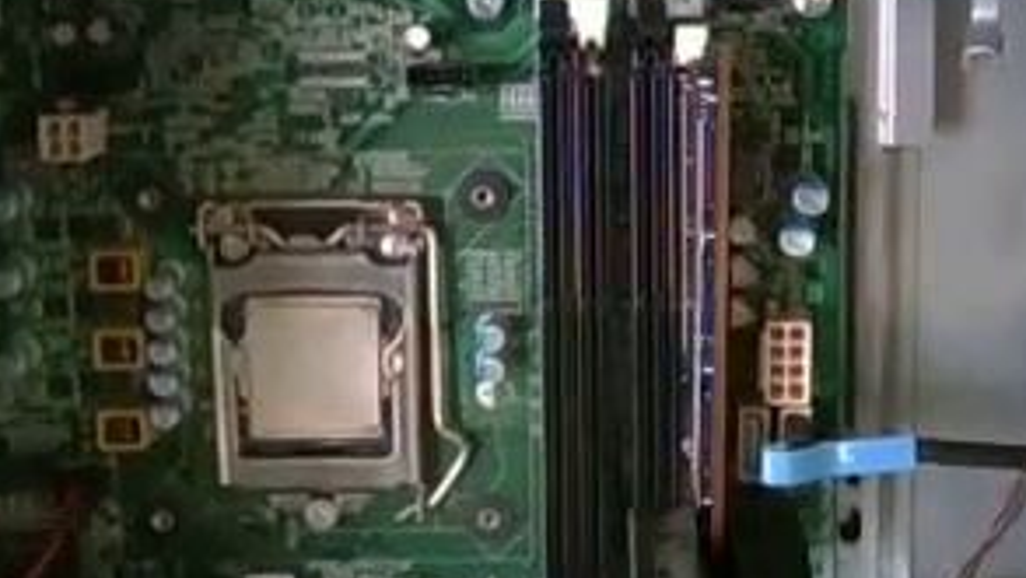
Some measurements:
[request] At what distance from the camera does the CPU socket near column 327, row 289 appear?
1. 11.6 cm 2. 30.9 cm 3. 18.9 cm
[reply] 2
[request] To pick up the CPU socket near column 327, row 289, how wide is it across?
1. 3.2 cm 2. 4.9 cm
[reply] 2
